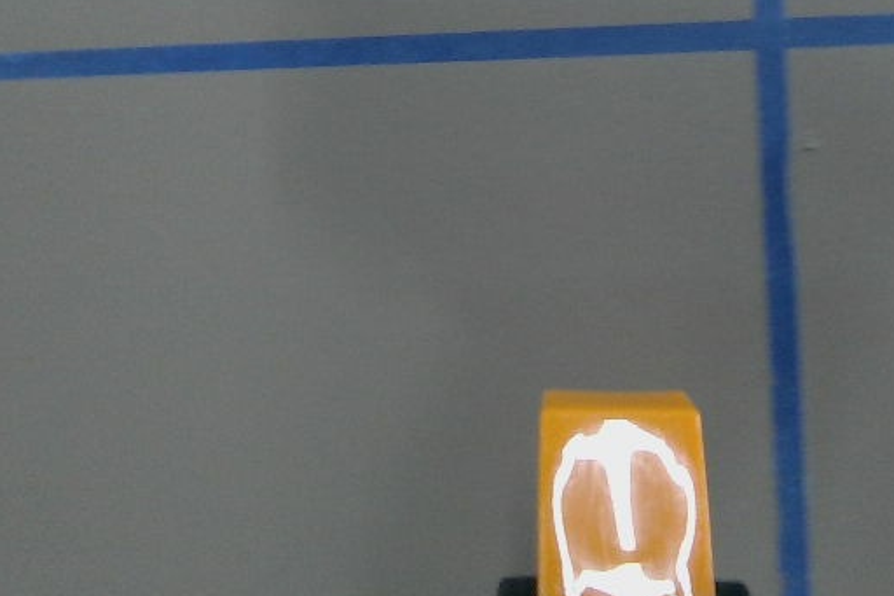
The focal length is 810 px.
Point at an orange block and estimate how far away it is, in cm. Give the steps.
Location: (622, 469)
Opposite edges: (538, 500), (706, 500)
Apparent size = 706 − 538 = 168 px
Real size ≈ 3.1 cm
Distance = focal length × real size ÷ apparent size = 810 × 3.1 ÷ 168 = 14.9 cm
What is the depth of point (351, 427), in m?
0.28
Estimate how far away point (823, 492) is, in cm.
26.2
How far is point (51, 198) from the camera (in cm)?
28.7
